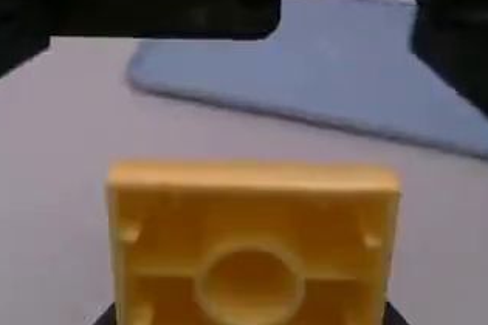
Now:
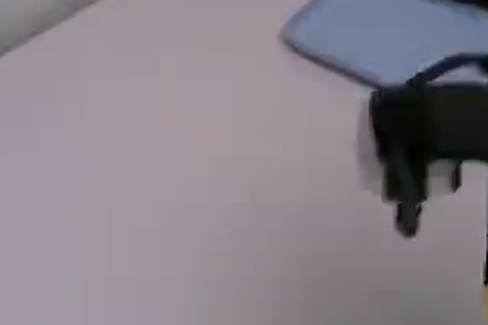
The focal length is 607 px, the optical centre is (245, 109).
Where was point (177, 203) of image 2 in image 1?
[43, 275]
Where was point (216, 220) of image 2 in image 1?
[86, 281]
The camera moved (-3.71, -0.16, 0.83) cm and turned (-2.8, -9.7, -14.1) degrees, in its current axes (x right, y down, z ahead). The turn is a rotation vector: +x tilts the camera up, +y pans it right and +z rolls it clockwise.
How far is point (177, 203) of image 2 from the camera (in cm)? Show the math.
In image 1: (43, 275)
Lens distortion: small
Without the rotation = (43, 275) rotated by (2.8, 9.7, 14.1) degrees = (124, 198)
Shift in x = 124 - 177 = -53 px
Pixels from centre = 124 - 245 = -121 px
Depth = (focal length · move right - pixels from centre · move ahead) / shift = (607 · (-3.71) - (-121) · 0.83) / (-53) = (-2251.97 - (-100.43)) / (-53) = -2151.54 / (-53) = 40.6 cm
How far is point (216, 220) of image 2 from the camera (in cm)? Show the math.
In image 1: (86, 281)
Lens distortion: small
Without the rotation = (86, 281) rotated by (2.8, 9.7, 14.1) degrees = (161, 215)
Shift in x = 161 - 216 = -55 px
Pixels from centre = 161 - 245 = -84 px
Depth = (focal length · move right - pixels from centre · move ahead) / shift = (607 · (-3.71) - (-84) · 0.83) / (-55) = (-2251.97 - (-69.72)) / (-55) = -2182.25 / (-55) = 39.7 cm
